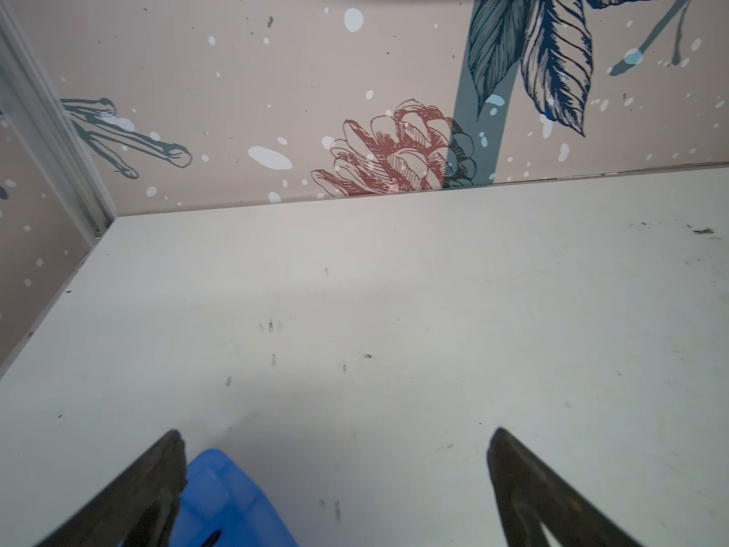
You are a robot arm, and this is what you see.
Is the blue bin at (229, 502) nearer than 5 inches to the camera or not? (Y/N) N.
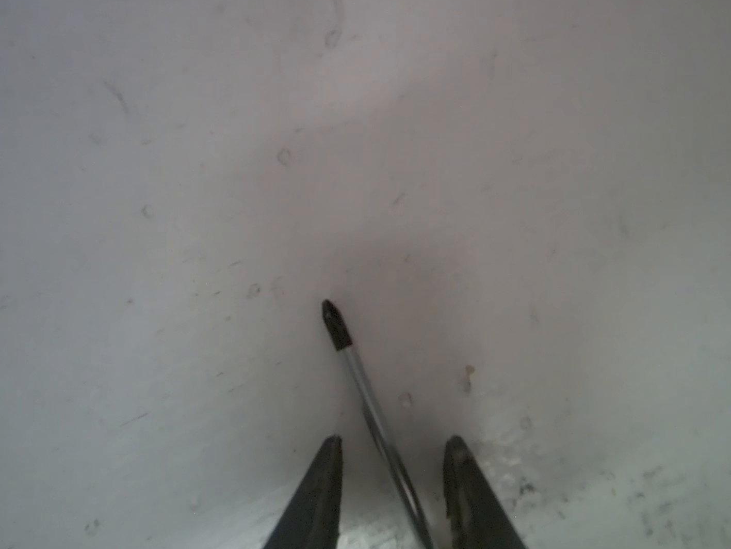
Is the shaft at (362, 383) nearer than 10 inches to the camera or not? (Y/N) Y.
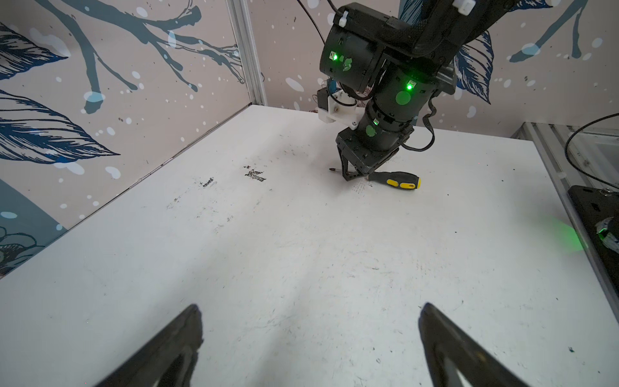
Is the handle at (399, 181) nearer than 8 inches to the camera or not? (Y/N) N.
